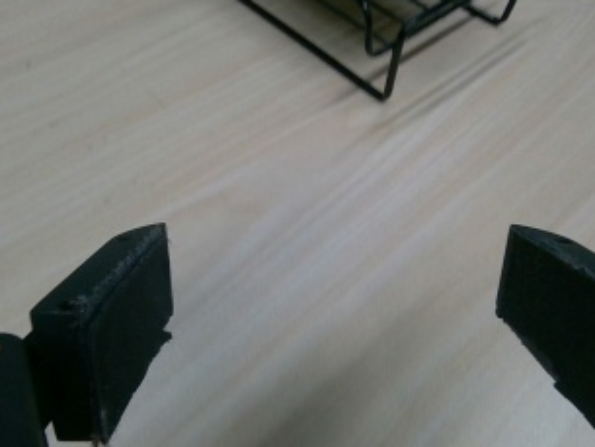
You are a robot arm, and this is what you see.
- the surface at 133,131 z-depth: 203 mm.
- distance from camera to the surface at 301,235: 175 mm.
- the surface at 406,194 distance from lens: 187 mm.
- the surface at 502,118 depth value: 214 mm.
